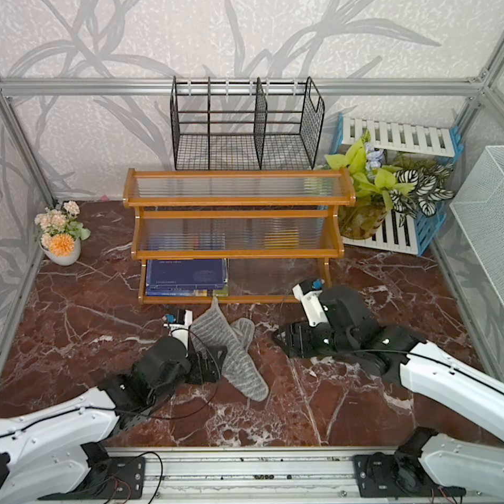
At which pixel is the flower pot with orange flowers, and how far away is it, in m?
(61, 234), 0.993 m
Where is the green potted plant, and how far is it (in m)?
(381, 187), 0.927 m
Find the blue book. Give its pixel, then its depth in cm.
(208, 278), 99.5 cm
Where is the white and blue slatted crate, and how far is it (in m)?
(442, 146), 0.975 m
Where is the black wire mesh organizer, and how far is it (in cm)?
(217, 125), 107.3 cm
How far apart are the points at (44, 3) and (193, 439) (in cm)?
97.2
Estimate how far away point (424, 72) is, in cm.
95.9
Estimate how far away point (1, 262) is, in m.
1.015
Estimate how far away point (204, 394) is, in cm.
85.4
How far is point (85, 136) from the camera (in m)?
1.095
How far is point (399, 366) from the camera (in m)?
0.557
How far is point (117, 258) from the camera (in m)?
1.093
